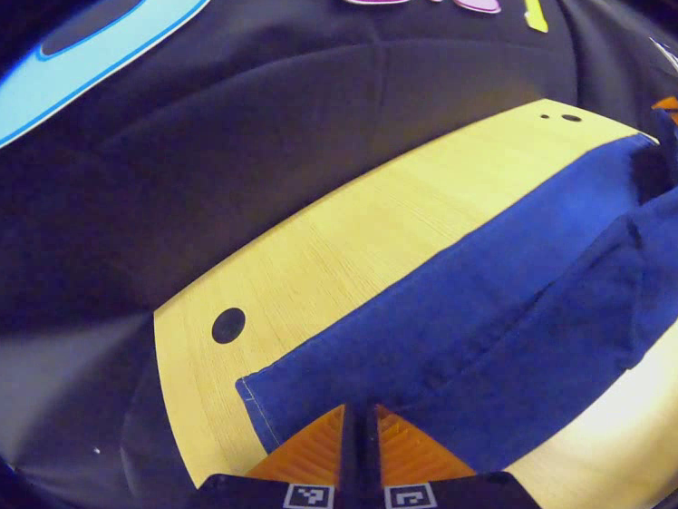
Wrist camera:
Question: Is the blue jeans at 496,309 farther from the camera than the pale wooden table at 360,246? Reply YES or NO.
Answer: NO

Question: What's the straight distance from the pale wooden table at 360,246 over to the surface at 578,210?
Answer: Approximately 30 cm.

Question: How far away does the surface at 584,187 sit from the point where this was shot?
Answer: It's roughly 30 cm from the lens.

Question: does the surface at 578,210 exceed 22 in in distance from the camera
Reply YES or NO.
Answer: NO

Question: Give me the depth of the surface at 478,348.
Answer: The camera is 22 cm from the surface at 478,348.

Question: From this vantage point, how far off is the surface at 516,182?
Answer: Around 36 cm.

